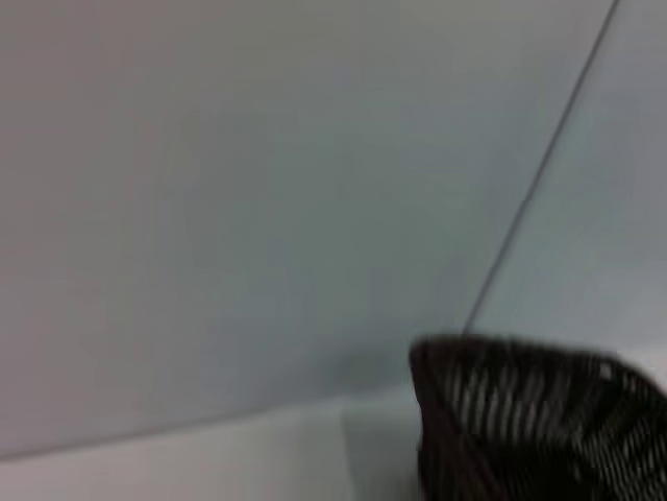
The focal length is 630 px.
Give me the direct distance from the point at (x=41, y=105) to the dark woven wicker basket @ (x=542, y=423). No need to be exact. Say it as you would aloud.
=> Sixteen inches
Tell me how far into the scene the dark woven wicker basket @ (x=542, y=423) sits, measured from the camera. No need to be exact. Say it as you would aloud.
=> Nineteen inches
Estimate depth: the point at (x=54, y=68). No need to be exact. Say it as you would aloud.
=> Twelve inches
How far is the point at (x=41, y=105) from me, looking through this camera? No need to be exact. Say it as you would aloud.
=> Twelve inches
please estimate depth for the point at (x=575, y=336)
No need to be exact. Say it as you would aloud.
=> Twenty-five inches
